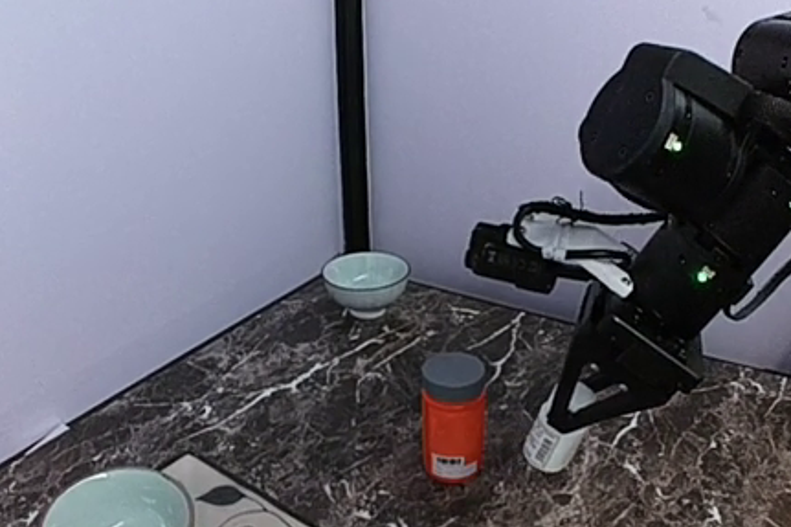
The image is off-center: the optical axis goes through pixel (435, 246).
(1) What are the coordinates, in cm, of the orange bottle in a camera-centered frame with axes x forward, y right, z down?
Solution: (49.2, 1.5, 10.3)
